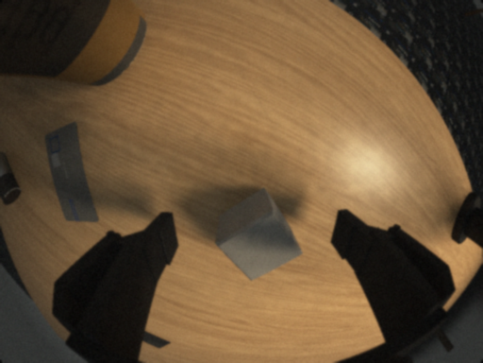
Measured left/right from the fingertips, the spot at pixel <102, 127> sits 10.8 cm to the left.
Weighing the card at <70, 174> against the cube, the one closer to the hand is the cube.
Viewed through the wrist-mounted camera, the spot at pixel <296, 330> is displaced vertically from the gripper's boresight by 17.8 cm down.
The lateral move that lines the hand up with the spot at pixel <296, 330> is 6.2 cm to the right.
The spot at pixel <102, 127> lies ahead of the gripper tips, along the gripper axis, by 2.0 cm.
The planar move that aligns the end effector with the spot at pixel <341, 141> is 5.8 cm to the right and 5.1 cm up.
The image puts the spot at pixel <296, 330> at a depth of 17.9 cm.
